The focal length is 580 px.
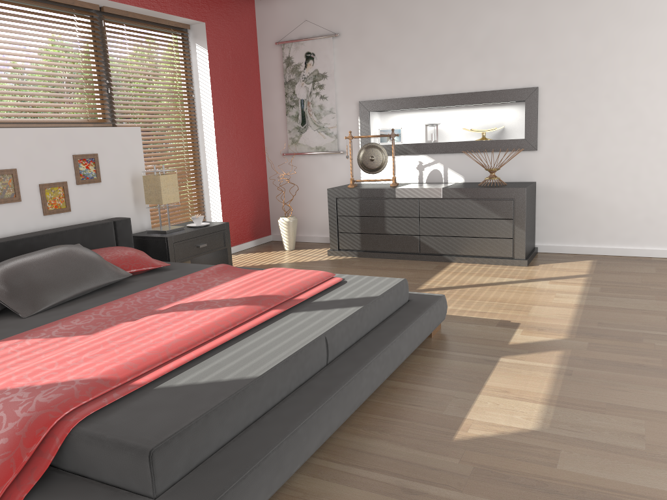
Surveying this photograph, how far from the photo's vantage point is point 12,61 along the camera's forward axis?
149 inches

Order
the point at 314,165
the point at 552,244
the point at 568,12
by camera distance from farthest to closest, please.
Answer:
the point at 314,165 → the point at 552,244 → the point at 568,12

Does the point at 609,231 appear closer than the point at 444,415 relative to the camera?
No

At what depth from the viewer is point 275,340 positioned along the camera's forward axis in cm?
218

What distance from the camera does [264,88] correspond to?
19.3ft

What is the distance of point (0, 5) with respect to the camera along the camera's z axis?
3.71m

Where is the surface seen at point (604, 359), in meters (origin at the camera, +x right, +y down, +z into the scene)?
(1.23, 0.50, 2.62)

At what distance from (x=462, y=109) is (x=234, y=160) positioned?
2.19 metres

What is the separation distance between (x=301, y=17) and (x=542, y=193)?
2792 millimetres

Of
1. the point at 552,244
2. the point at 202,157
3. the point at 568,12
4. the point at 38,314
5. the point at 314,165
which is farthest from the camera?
the point at 314,165

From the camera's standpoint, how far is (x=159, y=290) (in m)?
2.85

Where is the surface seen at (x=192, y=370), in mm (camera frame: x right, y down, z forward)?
(-469, 402, 1923)

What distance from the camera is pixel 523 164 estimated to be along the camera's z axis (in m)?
4.87

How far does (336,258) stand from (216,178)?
4.47ft

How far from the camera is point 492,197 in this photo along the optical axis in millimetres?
4483

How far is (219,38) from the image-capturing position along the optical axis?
5287mm

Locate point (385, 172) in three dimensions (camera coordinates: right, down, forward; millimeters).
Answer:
(494, -734, 5445)

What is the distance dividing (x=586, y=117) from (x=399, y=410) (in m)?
3.37

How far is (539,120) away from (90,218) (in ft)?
11.7

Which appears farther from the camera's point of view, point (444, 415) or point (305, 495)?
point (444, 415)

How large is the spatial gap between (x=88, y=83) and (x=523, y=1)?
3.45 meters

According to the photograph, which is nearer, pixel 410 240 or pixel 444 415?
pixel 444 415

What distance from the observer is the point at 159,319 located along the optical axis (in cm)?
233
